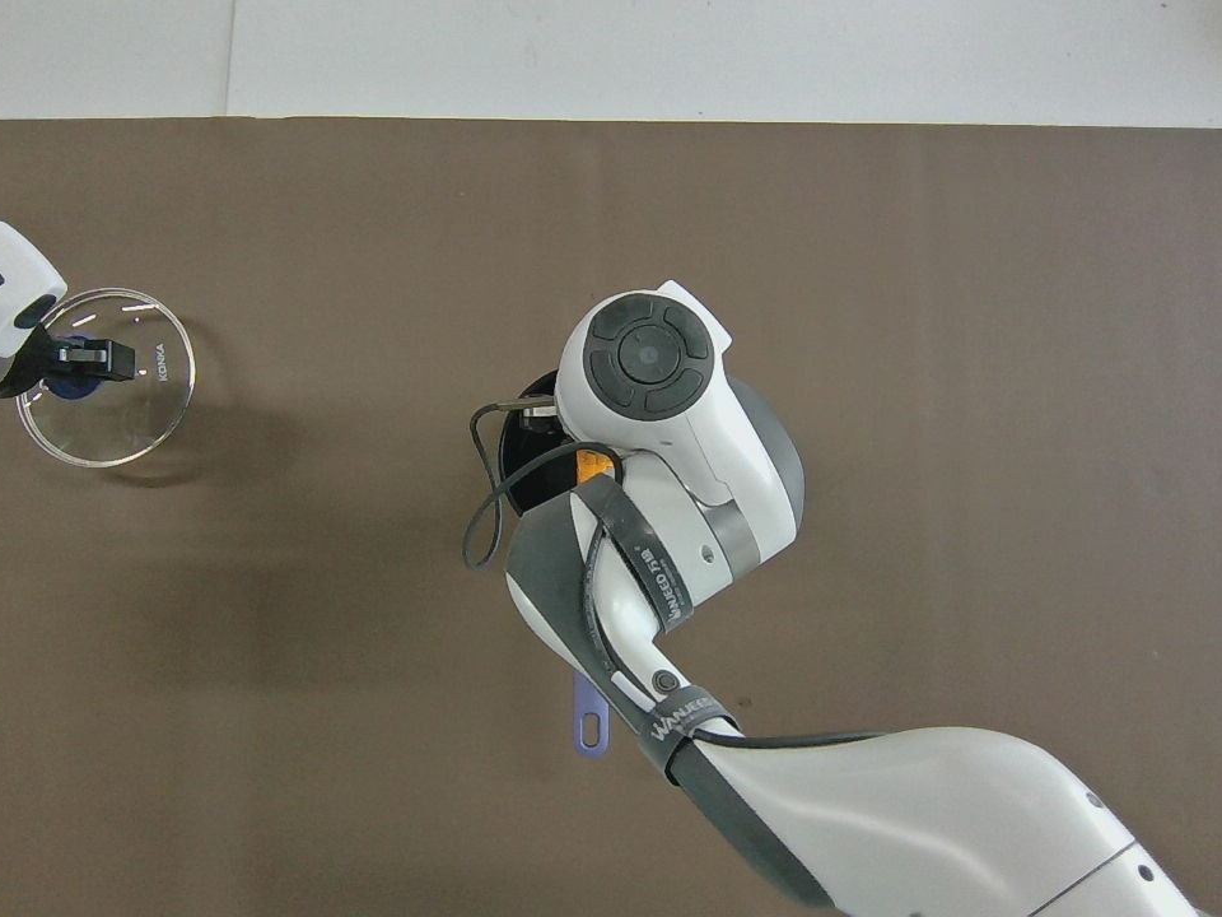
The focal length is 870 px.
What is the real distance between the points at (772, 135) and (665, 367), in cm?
57.8
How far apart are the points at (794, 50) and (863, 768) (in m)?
0.81
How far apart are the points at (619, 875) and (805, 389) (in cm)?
50.8
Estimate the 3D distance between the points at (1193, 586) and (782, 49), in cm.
69.7
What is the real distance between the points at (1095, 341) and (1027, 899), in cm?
71.6
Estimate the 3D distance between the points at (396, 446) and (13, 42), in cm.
61.5
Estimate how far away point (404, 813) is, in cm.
82.8
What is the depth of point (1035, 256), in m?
0.92
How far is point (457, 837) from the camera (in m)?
0.83
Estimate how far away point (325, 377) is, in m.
0.89
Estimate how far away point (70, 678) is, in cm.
83.8
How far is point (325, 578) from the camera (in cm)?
85.9
